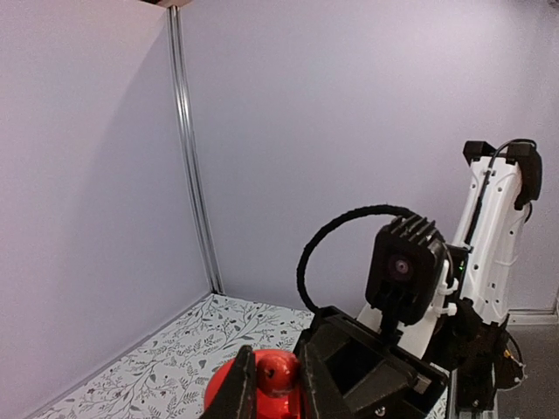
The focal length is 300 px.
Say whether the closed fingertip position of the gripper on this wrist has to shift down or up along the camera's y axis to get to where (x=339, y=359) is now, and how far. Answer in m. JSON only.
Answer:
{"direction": "down", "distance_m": 0.037}

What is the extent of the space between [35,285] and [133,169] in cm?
38.3

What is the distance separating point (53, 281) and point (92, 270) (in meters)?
0.105

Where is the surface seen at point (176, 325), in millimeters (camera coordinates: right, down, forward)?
(-278, 332, 751)

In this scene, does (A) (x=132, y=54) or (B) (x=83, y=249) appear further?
(A) (x=132, y=54)

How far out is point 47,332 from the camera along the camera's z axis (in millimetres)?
478

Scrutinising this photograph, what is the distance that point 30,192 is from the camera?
472 millimetres

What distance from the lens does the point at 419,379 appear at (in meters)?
0.139

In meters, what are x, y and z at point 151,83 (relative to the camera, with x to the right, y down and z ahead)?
(-0.360, -0.350, 0.754)

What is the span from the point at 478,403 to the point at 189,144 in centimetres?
95.9

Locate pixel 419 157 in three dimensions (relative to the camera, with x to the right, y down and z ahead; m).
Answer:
(0.311, -0.105, 0.595)

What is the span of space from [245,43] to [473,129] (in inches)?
23.78

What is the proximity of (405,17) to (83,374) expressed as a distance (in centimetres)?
110.7

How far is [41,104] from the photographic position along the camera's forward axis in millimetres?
481

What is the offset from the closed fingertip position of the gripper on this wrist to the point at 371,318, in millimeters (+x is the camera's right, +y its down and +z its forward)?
(60, 21, 83)

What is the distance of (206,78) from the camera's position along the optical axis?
805mm

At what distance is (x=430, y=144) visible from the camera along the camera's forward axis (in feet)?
1.892

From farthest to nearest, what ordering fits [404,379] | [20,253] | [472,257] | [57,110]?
1. [57,110]
2. [20,253]
3. [472,257]
4. [404,379]

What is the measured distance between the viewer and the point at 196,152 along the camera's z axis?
0.886m

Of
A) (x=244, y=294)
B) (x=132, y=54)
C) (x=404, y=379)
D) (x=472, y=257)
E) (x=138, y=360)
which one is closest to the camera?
(x=404, y=379)

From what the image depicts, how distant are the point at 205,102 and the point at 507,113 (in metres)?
0.784

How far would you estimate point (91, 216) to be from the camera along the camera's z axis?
60.8 cm

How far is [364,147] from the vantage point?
650 mm

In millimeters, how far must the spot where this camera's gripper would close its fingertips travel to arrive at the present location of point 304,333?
105

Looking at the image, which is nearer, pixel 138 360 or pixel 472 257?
pixel 472 257

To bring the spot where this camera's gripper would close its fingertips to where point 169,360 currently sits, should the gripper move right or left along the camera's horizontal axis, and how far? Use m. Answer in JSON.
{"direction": "left", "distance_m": 0.251}
